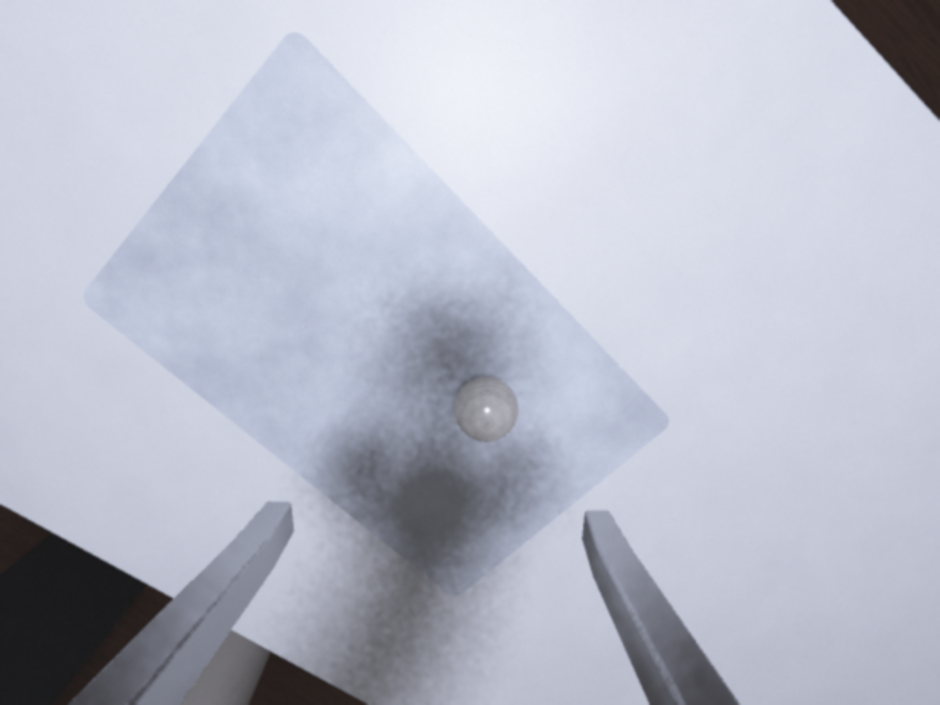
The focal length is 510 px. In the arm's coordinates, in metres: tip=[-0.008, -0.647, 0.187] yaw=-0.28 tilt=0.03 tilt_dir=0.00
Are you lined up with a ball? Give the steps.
Ball: at (486, 409)
Going straight down, the gripper lands at: (454, 324)
Offset right in the picture ≈ 0.023 m
Offset up in the picture ≈ -0.047 m
Picture right, in the arm's axes = (cos(yaw), sin(yaw)) = (cos(-0.28), sin(-0.28)) = (0.961, -0.276)
Picture up, in the arm's axes = (-sin(yaw), cos(yaw)) = (0.276, 0.961)
Move = offset right × picture right + offset up × picture up = 0.023 × (0.961, -0.276) + (-0.047) × (0.276, 0.961) = (0.009, -0.052) m
New position = tip + move = (-0.008, -0.647) + (0.009, -0.052) = (0.001, -0.699) m
Distance to move = √(0.009² + (-0.052)²) = 0.053 m
Lined up (within 0.02 m)? 0.053 ≥ 0.02, so no
